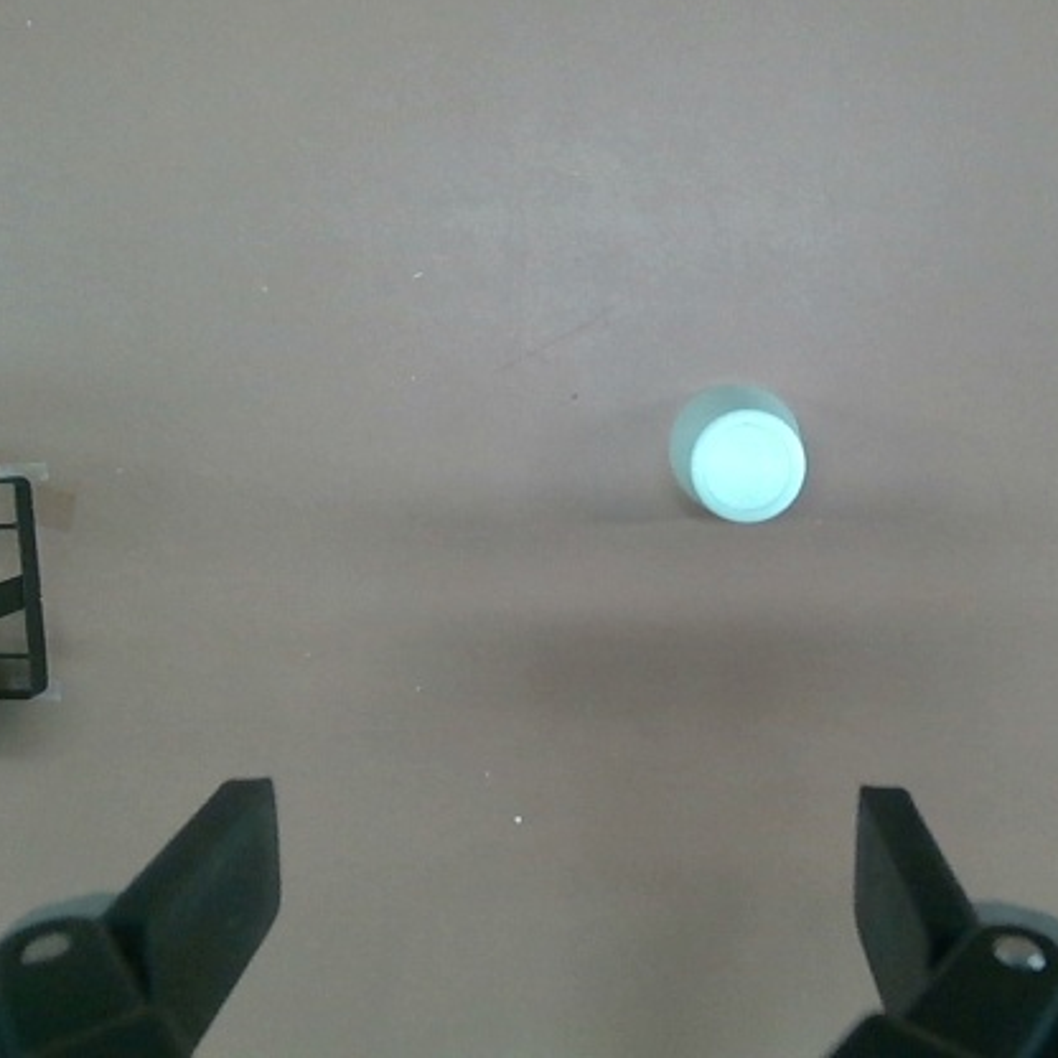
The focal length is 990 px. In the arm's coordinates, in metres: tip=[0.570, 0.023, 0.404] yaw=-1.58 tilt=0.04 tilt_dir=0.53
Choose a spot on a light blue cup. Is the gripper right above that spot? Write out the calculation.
Light blue cup: pixel (733, 441)
Where the gripper would land: (633, 500)
Error right in the image ≈ 0.051 m
Error up in the image ≈ 0.038 m
Image right, in the arm's axes = (cos(yaw), sin(yaw)) = (cos(-1.58), sin(-1.58)) = (-0.009, -1.000)
Image up, in the arm's axes = (-sin(yaw), cos(yaw)) = (1.000, -0.009)
Move = error right × image right + error up × image up = 0.051 × (-0.009, -1.000) + 0.038 × (1.000, -0.009) = (0.038, -0.051) m
Target = tip + move = (0.570, 0.023) + (0.038, -0.051) = (0.608, -0.028) m
Distance to move = √(0.038² + (-0.051)²) = 0.064 m
Lined up (within 0.02 m)? 0.064 ≥ 0.02, so no
